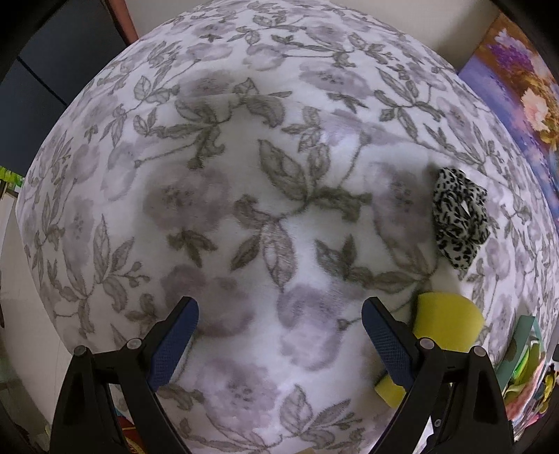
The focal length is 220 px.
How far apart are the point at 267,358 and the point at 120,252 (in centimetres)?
13.9

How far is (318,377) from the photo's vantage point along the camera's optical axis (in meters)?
0.128

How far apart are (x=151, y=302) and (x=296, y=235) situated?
11.6 cm

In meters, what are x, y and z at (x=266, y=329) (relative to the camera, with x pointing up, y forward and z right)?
(-0.059, 0.133, -0.008)

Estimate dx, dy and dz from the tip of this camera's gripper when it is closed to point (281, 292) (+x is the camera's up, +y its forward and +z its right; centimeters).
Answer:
(0.1, 0.6, 0.2)

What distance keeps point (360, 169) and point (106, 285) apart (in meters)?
0.226

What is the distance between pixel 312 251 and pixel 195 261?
0.260 ft

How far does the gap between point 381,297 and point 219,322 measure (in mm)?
114

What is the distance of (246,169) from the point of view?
0.484 feet

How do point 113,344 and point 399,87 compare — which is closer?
point 113,344

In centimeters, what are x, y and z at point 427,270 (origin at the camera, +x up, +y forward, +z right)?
(-2.4, 13.9, 11.8)

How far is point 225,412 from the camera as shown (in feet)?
0.402

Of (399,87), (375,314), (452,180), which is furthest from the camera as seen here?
(399,87)

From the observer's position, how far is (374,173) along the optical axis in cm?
14.8

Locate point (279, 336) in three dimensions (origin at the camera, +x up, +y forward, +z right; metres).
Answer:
(-0.064, 0.132, 0.001)

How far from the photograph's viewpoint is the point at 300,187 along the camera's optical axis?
5.74 inches

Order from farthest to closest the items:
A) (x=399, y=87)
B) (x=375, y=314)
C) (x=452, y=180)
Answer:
(x=399, y=87)
(x=452, y=180)
(x=375, y=314)

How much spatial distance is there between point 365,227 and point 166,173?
0.155 metres

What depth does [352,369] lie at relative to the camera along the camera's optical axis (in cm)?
12.9

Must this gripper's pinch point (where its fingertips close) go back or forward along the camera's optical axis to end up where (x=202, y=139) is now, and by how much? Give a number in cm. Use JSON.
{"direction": "forward", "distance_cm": 2.0}

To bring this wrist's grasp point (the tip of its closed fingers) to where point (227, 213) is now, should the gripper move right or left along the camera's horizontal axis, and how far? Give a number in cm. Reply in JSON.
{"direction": "left", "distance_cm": 3.5}

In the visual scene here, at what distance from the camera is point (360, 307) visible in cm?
13.5

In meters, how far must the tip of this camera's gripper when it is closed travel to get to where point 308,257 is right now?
0.032

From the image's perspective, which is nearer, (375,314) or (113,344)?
(375,314)

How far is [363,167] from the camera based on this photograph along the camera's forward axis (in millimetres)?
149

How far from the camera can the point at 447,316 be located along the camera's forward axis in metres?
0.103

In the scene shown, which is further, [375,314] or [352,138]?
[352,138]
